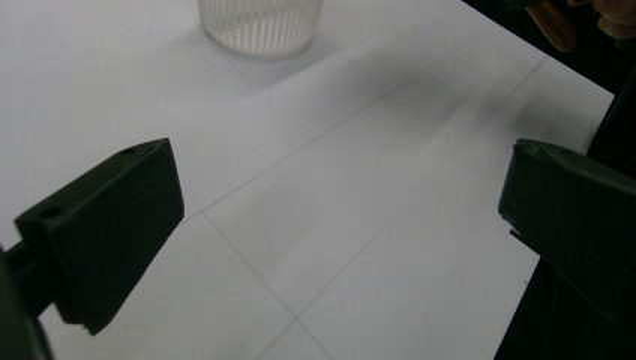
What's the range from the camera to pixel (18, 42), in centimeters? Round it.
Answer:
26 cm
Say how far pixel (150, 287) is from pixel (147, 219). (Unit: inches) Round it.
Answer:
5 in
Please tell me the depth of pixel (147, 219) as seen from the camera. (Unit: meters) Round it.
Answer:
0.07 m
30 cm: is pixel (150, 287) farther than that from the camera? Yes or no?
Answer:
no
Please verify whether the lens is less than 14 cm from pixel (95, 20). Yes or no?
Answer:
no
